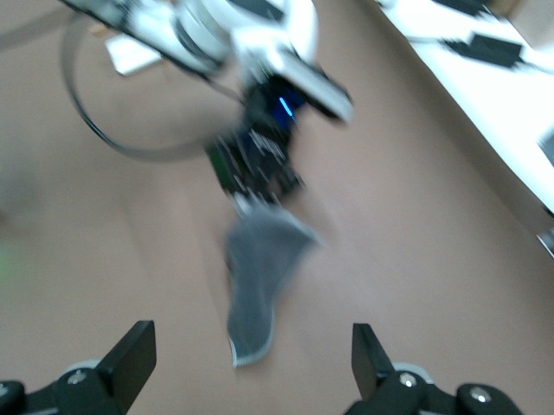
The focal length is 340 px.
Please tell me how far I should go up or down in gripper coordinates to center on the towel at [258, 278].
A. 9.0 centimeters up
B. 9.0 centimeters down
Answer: B. 9.0 centimeters down
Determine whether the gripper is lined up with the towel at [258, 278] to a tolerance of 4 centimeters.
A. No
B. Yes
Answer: A. No
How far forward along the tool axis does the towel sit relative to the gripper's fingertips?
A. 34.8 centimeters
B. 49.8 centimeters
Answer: A. 34.8 centimeters
